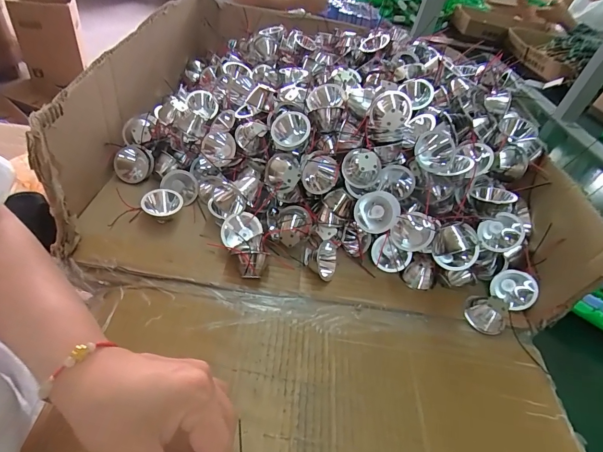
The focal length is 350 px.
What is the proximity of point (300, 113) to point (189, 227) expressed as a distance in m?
0.179

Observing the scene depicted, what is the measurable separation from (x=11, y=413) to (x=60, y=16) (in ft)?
4.964

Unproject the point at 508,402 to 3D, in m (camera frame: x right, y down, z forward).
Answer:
(0.180, 0.154, 0.314)

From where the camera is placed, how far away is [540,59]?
87.6 cm

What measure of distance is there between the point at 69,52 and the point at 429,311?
5.147 feet

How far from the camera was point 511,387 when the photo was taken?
1.060 ft

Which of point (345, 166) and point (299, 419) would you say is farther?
point (345, 166)

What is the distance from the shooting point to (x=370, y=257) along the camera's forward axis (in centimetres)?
40.0

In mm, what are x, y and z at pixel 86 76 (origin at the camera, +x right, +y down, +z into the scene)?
(-214, -149, 330)

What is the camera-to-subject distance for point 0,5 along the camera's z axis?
1.139 meters

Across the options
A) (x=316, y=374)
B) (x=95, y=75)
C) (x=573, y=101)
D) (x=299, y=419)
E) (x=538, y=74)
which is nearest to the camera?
(x=299, y=419)

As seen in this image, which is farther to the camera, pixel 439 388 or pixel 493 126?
pixel 493 126

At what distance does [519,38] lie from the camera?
36.54 inches

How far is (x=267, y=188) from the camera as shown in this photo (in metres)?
0.395

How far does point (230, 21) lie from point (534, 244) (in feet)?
1.847

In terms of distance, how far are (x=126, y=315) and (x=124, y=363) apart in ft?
0.414

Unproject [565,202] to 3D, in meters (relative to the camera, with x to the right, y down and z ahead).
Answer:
(0.260, -0.024, 0.355)

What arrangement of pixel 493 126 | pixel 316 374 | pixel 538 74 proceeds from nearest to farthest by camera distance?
pixel 316 374
pixel 493 126
pixel 538 74

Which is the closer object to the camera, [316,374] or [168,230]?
[316,374]

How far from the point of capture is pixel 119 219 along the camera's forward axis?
0.368m

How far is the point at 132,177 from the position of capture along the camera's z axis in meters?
0.411

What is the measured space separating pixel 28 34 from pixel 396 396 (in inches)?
64.84

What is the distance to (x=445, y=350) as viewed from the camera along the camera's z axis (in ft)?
1.138
